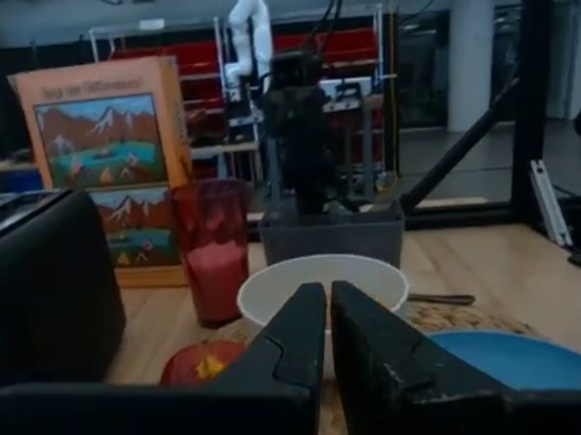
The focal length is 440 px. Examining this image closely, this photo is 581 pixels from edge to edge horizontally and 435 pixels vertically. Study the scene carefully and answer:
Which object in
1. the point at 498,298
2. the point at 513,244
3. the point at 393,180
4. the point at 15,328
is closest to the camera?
the point at 15,328

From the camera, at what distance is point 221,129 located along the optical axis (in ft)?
10.92

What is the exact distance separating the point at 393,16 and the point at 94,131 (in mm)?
5265

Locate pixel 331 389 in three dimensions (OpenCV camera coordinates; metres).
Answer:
(0.035, 0.147, 0.371)

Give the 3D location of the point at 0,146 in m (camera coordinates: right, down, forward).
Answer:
(-2.746, -0.676, 4.179)

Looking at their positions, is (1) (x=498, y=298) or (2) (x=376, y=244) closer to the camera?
(1) (x=498, y=298)

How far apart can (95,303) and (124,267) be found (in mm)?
214

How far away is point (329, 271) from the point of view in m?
0.47

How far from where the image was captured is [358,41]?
4.70 meters

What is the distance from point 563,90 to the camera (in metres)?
5.34

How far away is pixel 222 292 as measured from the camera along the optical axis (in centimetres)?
49.9

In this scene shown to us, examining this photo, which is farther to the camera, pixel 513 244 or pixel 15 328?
pixel 513 244

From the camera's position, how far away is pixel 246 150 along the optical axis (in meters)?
2.94

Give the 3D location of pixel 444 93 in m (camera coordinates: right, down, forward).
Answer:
(1.850, -1.498, 5.311)

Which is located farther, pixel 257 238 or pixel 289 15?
pixel 289 15

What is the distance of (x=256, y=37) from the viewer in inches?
105.22

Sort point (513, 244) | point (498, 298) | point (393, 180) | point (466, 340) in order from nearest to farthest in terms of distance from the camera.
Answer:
point (466, 340)
point (498, 298)
point (513, 244)
point (393, 180)

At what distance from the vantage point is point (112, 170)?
1.931 feet

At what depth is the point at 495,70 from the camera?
5315 millimetres

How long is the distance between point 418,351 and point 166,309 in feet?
1.75

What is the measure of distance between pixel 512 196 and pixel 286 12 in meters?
4.85

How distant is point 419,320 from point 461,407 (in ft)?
1.50

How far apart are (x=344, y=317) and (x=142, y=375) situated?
0.40 m
